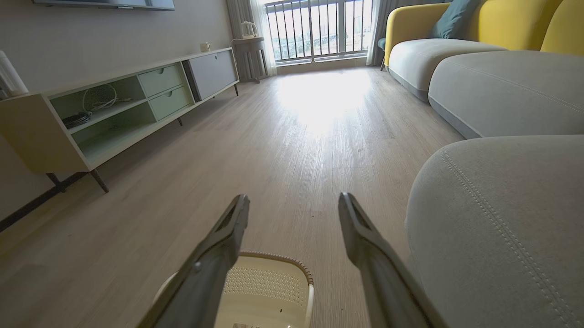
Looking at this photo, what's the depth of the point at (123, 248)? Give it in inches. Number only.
31.4
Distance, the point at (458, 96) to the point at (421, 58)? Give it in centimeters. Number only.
62.5
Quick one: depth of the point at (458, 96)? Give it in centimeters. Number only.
108.9
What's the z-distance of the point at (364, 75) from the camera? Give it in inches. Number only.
105.1
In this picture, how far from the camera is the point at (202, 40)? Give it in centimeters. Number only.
252.0
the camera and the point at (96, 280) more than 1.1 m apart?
No
